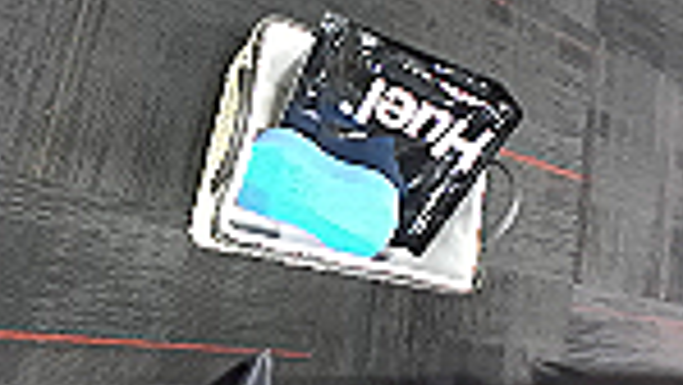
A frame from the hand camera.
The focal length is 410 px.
- Check whether the distance from the camera to the basket at (346, 158) exceeds 30 cm.
- Yes.
- Looking at this photo, what's the depth of the point at (153, 277)? Reply in plain English.
- The camera is separated from the point at (153, 277) by 56.1 cm.
- Out of the dark grey carpet floor at (80, 144) and the point at (602, 240), which is closer in? Reply in plain English.
- Measured from the camera, the closer of the dark grey carpet floor at (80, 144) and the point at (602, 240) is the dark grey carpet floor at (80, 144).
- the depth at the dark glossy packet at (405, 144)? Reply in plain English.
- The photo places the dark glossy packet at (405, 144) at a depth of 56.1 cm.
